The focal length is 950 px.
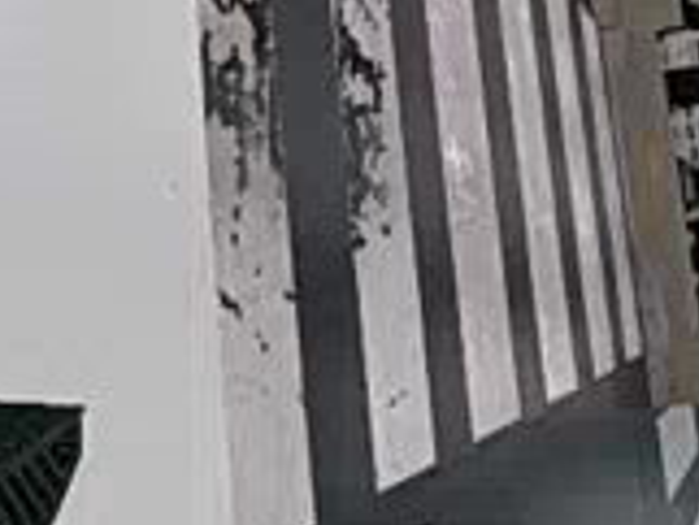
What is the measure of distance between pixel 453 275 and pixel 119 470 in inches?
106.43

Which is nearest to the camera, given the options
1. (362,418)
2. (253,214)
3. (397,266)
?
(253,214)

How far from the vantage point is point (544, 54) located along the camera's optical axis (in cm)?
475.1

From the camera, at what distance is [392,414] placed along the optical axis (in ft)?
8.527

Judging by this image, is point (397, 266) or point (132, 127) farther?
point (397, 266)

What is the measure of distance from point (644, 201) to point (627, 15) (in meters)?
1.368

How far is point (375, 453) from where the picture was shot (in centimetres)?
246.3

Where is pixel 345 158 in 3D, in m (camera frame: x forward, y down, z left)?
(2.489, -0.280, 0.008)

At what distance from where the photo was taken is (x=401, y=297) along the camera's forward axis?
2.727 metres

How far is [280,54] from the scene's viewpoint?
2.238 metres

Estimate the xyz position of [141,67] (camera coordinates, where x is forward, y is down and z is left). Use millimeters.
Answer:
(527, -110, 115)

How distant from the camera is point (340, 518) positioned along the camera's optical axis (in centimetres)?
226.8

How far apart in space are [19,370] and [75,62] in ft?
0.515

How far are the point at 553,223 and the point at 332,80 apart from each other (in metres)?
2.229

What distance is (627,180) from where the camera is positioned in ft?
21.148

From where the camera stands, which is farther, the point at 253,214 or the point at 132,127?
the point at 253,214

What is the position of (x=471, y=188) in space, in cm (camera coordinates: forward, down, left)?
(341.2, -27.4, -44.6)

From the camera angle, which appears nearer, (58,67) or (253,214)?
(58,67)

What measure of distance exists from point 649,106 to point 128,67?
283.94 inches

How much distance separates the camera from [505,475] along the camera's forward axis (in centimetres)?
337.0

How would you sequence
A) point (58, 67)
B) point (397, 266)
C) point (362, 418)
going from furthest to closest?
point (397, 266), point (362, 418), point (58, 67)

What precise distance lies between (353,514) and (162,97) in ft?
6.299

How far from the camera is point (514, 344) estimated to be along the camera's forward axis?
3659 mm
